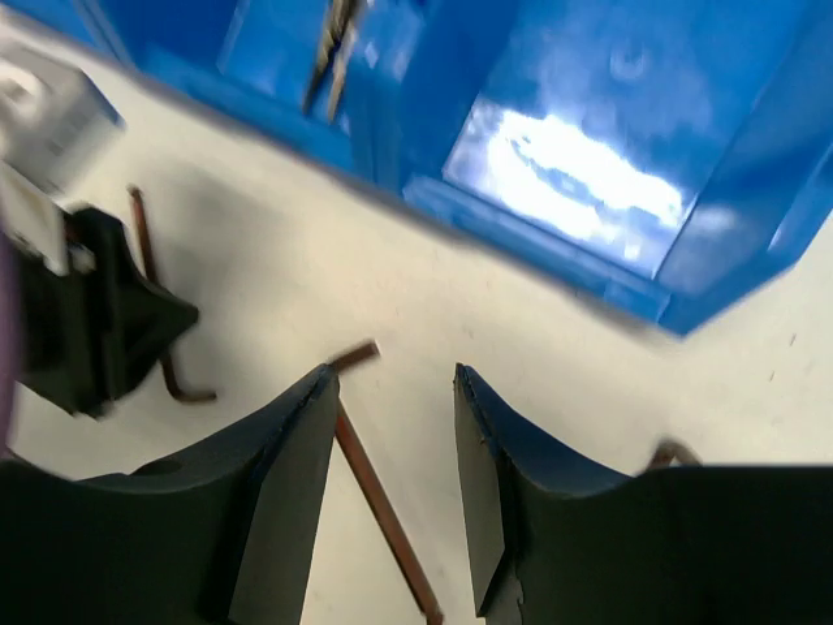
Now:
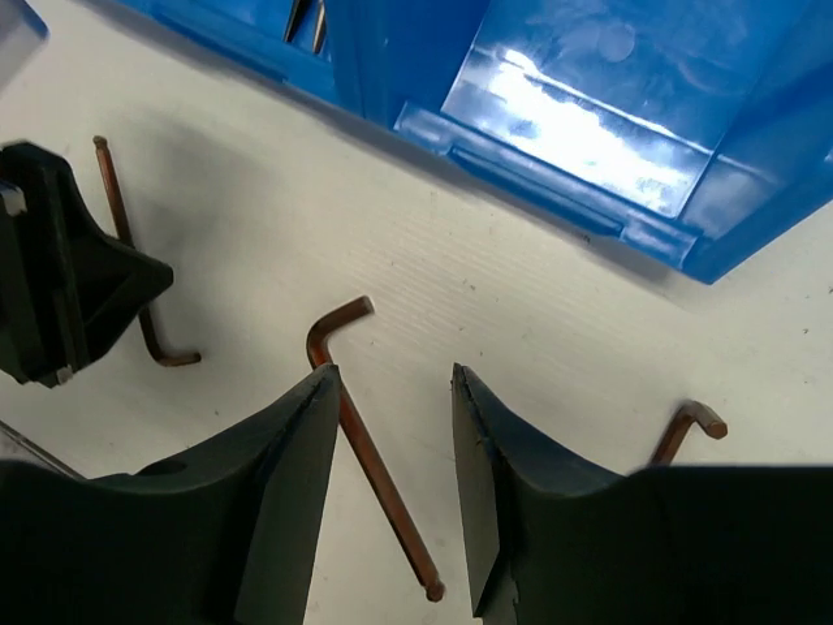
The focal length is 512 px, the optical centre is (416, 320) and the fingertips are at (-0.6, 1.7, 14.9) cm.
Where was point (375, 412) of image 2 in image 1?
[377, 445]
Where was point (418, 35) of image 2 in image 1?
[424, 114]
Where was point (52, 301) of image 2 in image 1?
[101, 342]
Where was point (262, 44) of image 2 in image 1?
[283, 117]
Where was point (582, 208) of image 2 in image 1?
[570, 267]
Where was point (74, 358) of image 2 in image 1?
[115, 391]
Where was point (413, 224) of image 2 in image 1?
[416, 276]
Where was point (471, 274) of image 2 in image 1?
[469, 322]
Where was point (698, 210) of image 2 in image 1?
[673, 271]
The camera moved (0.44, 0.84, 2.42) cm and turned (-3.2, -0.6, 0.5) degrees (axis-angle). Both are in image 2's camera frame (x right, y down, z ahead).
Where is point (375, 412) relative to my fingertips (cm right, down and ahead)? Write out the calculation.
Match in image 1: (377, 445)
Lens distortion: small
With the camera's turn undone = (377, 445) rotated by (3.2, 0.6, -0.5) degrees = (384, 415)
Disparity in x = 384 - 375 = 9 px, too small to triangulate
Depth ~ 29.1 cm
Right of the camera = (x - centre x) * depth / focal length = (375 - 416) * 29.1 / 512 = -2.3 cm
Down from the camera = (y - centre y) * depth / focal length = (412 - 320) * 29.1 / 512 = 5.2 cm
From the fingertips = (right, down, depth) - fingertips = (-2.3, 5.2, 29.1) - (-0.6, 1.7, 14.9) = (-1.7, 3.5, 14.2) cm
Between the fingers? no
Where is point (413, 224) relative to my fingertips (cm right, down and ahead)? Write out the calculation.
Match in image 1: (416, 276)
Lens distortion: small
With the camera's turn undone = (416, 276) rotated by (3.2, 0.6, -0.5) degrees = (421, 247)
Disparity in y = 247 - 224 = 23 px
Pixels from centre = 247 - 320 = -73 px
Depth = (focal length * move down - pixels from centre * move ahead) / disparity = (512 * 0.84 - (-73) * 2.42) / 23 = (430.08 - (-176.66)) / 23 = 606.74 / 23 = 26.4 cm
Right of the camera = (x - centre x) * depth / focal length = (413 - 416) * 26.4 / 512 = -0.2 cm
Down from the camera = (y - centre y) * depth / focal length = (224 - 320) * 26.4 / 512 = -4.9 cm
From the fingertips = (right, down, depth) - fingertips = (-0.2, -4.9, 26.4) - (-0.6, 1.7, 14.9) = (0.4, -6.6, 11.5) cm
Between the fingers? no
